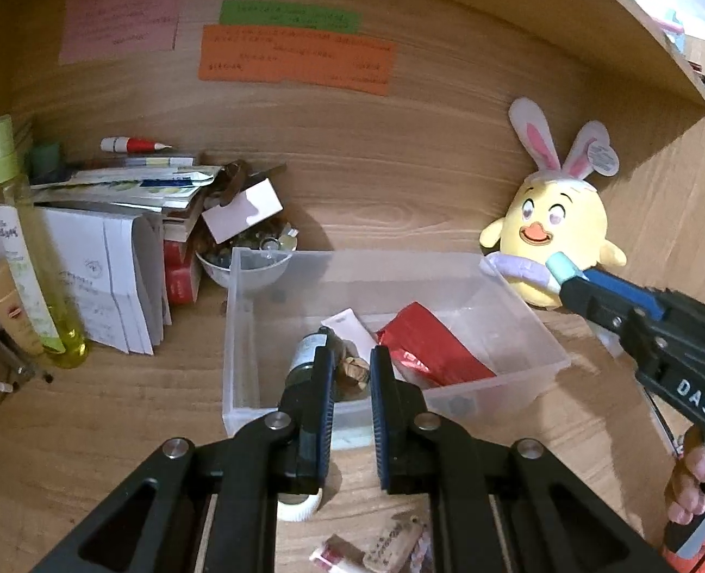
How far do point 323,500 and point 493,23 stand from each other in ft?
1.673

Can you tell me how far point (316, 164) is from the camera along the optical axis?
0.360 metres

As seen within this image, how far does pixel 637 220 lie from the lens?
1.038 feet

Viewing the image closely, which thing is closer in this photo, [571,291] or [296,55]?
[571,291]

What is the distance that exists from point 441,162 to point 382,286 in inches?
7.33

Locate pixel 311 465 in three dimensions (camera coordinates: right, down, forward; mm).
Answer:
(-9, 40, 66)

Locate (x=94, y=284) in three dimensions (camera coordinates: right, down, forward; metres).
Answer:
(-0.204, 0.001, 0.206)

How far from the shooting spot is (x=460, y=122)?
36.5 centimetres

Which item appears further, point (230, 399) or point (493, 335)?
point (493, 335)

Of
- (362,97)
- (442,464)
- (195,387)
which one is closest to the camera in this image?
(442,464)

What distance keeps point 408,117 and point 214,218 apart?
24.3cm

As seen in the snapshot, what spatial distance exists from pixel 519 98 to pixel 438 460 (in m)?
0.443

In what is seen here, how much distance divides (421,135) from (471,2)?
7.01 inches

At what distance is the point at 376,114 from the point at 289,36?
0.435ft

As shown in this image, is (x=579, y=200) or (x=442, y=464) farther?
(x=579, y=200)

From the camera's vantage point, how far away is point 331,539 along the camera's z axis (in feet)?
0.556

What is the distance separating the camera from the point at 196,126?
0.973 ft

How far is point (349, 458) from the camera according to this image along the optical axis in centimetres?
22.2

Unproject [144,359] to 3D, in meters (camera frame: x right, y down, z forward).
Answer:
(-0.185, 0.067, 0.251)

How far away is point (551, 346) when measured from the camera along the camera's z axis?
24.6cm

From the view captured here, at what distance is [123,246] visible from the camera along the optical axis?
191mm

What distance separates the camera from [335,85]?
1.013ft

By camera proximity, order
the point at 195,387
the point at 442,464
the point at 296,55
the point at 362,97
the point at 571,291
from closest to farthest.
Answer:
the point at 442,464 → the point at 571,291 → the point at 195,387 → the point at 296,55 → the point at 362,97
